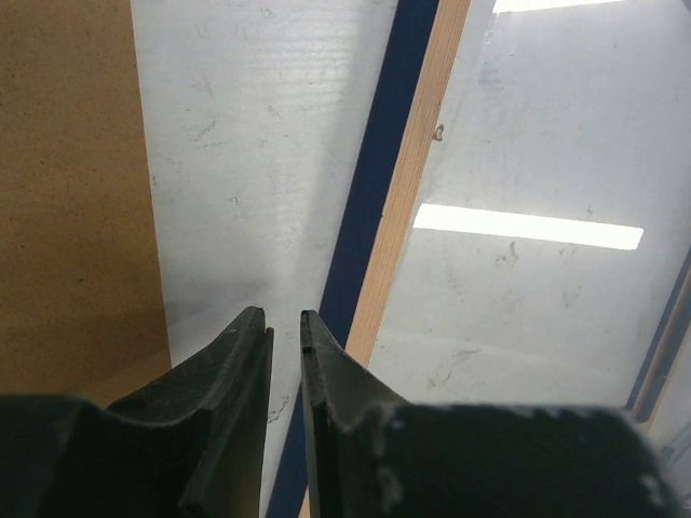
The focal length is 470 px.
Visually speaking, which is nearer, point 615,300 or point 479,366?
point 479,366

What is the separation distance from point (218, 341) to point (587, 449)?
8.7 centimetres

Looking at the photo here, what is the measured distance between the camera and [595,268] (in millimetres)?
339

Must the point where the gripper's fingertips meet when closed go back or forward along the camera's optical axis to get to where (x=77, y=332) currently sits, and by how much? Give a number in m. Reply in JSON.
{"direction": "back", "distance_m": 0.024}

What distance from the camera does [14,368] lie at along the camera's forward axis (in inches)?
4.55

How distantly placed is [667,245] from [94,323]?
0.448 meters

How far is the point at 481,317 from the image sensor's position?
10.39 inches

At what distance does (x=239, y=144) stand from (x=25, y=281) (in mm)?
72

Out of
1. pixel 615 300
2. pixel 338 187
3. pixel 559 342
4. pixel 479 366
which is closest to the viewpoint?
pixel 338 187

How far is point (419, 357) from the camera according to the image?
0.238 meters

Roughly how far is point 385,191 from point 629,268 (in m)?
0.294

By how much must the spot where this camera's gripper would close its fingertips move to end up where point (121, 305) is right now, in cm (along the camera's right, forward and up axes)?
(-4.5, -1.8, 0.5)

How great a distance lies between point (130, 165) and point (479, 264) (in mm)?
181

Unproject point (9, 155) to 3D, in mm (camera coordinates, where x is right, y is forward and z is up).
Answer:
(-79, 103, 25)

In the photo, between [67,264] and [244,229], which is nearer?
[67,264]

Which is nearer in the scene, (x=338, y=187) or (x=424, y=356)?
(x=338, y=187)

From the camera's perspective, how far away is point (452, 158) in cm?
21.0

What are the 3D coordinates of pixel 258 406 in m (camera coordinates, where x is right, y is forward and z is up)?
(-0.022, 0.115, -0.037)

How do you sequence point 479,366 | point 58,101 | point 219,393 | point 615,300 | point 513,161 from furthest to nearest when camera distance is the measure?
point 615,300 → point 479,366 → point 513,161 → point 58,101 → point 219,393

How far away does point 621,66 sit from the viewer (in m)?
0.279

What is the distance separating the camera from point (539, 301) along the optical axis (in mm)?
301

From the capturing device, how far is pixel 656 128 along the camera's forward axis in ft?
1.097

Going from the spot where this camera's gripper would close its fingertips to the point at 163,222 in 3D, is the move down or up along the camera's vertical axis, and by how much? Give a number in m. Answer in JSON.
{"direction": "up", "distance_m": 0.030}

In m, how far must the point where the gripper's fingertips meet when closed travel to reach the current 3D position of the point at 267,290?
0.022

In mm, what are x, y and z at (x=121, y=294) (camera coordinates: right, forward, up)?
(-65, 129, -10)

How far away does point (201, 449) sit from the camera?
5.8 centimetres
